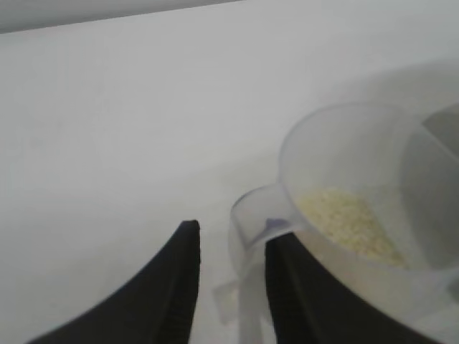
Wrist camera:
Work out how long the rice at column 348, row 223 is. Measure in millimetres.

57 millimetres

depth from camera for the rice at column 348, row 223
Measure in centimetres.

19.8 centimetres

